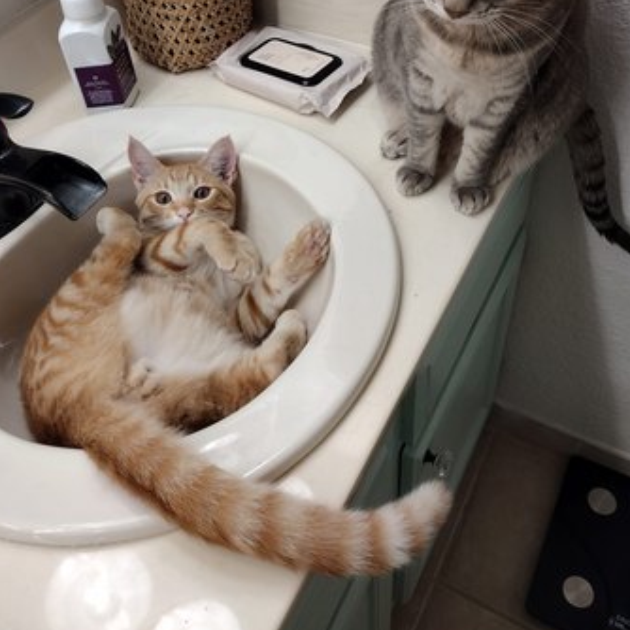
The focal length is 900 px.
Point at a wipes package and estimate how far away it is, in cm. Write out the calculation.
Pixel: (293, 68)
Edges: (215, 59), (364, 78)
Size in the image = sqrt((364 - 215)^2 + (78 - 59)^2) = 150 px
Physical size: about 17.7 cm
Distance from the camera = focal length * physical size / size in the image = 900 * 17.7 / 150 = 106.2 cm
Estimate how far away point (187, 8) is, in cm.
103.5
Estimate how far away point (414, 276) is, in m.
0.85
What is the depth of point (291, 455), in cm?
71.6
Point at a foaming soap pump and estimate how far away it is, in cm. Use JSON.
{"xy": [93, 36], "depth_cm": 96.7}
